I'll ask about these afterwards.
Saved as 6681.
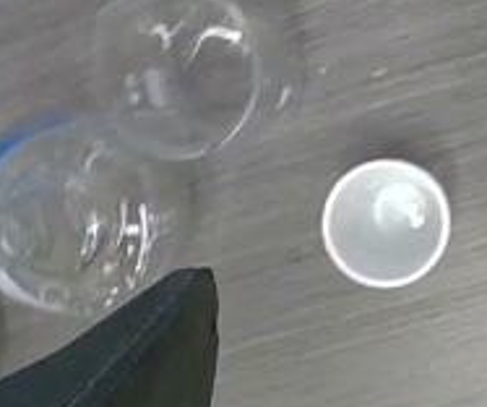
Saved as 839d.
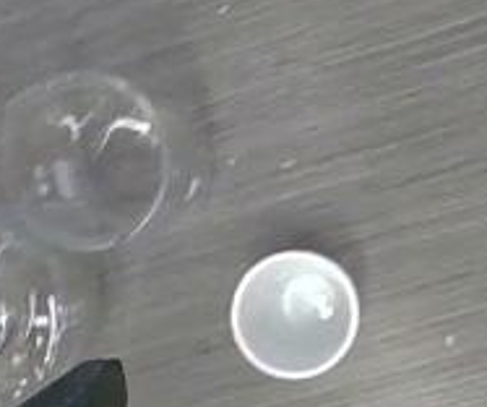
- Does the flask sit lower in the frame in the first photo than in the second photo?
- no
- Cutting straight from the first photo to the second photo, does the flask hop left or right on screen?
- left
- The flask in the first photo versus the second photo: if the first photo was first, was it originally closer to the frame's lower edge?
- no
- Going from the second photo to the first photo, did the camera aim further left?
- yes
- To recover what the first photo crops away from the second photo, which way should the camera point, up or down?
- up
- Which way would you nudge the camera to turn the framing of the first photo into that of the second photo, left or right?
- right
